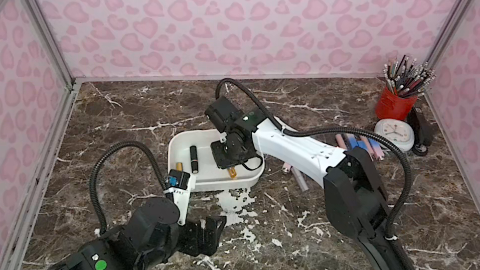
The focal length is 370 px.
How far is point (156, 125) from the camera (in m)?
1.120
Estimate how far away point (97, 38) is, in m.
1.159
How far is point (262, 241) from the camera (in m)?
0.894
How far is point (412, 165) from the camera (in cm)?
103.0
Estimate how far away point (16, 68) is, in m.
1.000
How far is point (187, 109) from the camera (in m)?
1.164
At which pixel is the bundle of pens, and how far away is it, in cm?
(404, 77), 104.9 cm
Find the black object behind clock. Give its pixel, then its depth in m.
(423, 130), 1.042 m
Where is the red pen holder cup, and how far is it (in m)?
(389, 105), 1.061 m
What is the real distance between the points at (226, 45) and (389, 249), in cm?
76.5
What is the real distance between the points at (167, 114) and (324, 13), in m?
0.558
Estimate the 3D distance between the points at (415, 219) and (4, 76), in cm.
109.8
